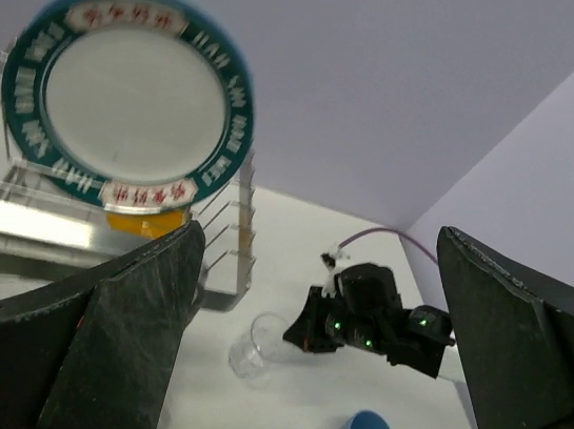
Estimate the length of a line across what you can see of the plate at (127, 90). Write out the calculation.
True span ≈ 20.6 cm
Edge pixels: (58, 186), (204, 12)
Span in the image = √((204 - 58)² + (186 - 12)²) = 227 px
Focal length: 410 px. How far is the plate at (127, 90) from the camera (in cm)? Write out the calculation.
Distance from the camera = focal length × true span / span in the image = 410 × 20.6 / 227 = 37.2 cm
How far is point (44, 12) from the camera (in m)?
0.307
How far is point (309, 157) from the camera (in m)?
1.021
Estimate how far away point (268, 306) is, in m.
0.815
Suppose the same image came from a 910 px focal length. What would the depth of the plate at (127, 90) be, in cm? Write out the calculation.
Distance from the camera = focal length × true span / span in the image = 910 × 20.6 / 227 = 82.6 cm
